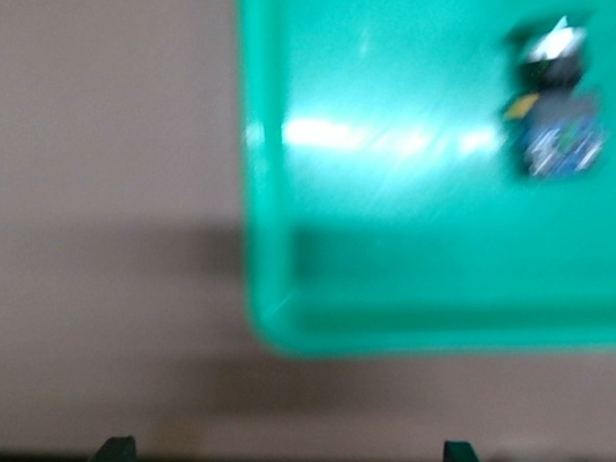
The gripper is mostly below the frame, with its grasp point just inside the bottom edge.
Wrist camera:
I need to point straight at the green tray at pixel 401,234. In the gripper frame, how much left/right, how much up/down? 5.2 cm to the right, 6.1 cm up.
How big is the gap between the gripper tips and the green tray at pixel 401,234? About 15.6 cm.
